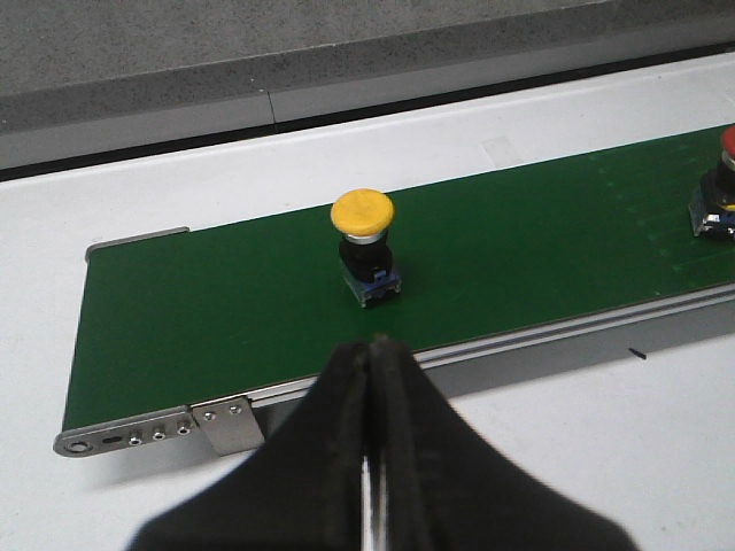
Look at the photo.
Input: Judge whether pixel (51, 286) lies more than 120 centimetres away from the camera.
A: No
B: Yes
Output: A
Input: Q: distance between pixel (51, 286) and pixel (579, 507)?
A: 160.4 centimetres
B: 110.7 centimetres
C: 76.5 centimetres
D: 52.8 centimetres
Output: D
Input: is pixel (433, 351) behind pixel (107, 28) depth-wise
A: Yes
B: No
Output: B
Input: Along the viewing direction, how far away is pixel (368, 139)?
A: 122.6 centimetres
B: 61.1 centimetres
Output: B
Input: Estimate how far from the lens pixel (579, 507) is.
A: 41.2 centimetres
B: 22.1 centimetres
C: 11.8 centimetres
D: 6.4 centimetres
Output: D
Input: Distance of pixel (660, 64) from the lens?
A: 47.1 centimetres
B: 67.1 centimetres
Output: B
Input: what depth is pixel (391, 130) at
A: 99.5 centimetres
B: 61.9 centimetres
Output: B
